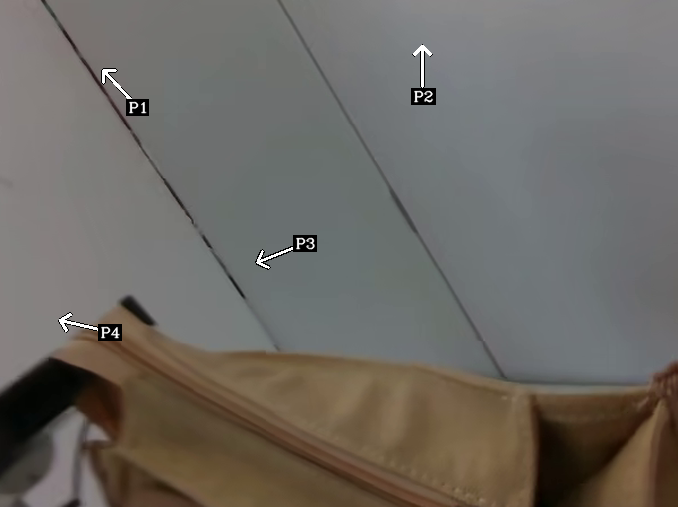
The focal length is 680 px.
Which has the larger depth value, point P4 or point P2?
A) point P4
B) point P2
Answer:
A
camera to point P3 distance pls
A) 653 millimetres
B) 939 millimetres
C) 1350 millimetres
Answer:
B
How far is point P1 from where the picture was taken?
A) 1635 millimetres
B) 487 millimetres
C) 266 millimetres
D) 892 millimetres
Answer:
D
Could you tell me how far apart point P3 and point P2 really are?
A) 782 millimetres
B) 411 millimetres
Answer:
B
